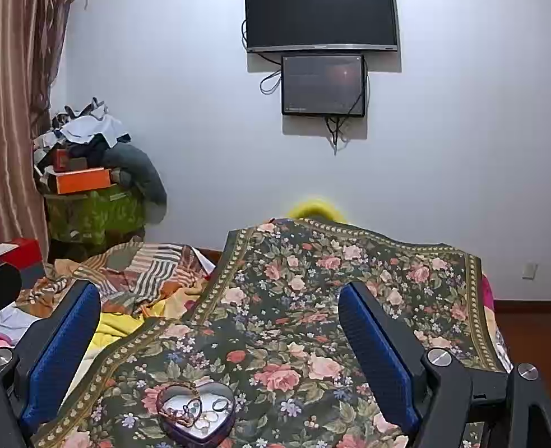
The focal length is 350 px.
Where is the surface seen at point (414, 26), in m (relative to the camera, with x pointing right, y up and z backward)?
(0.699, 0.896, -1.353)

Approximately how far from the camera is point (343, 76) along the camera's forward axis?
1449 millimetres

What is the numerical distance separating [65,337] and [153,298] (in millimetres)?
1093

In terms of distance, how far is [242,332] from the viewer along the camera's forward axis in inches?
22.65

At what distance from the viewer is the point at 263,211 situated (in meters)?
1.821

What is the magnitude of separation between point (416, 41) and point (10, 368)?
1747 mm

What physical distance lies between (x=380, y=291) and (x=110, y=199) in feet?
4.664

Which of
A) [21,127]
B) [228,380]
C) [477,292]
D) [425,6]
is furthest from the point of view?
[21,127]

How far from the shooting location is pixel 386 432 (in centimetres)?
37.3

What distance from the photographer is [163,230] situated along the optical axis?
6.605 ft

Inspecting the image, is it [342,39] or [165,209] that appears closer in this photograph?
[342,39]

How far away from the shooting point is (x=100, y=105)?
1.671 meters

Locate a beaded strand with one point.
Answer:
(197, 408)

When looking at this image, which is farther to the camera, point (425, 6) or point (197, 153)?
point (197, 153)

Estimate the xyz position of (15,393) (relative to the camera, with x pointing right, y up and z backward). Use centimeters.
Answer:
(-6.3, -4.6, -6.2)

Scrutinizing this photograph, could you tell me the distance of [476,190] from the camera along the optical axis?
1.501 m

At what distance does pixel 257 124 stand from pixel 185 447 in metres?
1.551

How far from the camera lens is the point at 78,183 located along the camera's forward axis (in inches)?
58.97
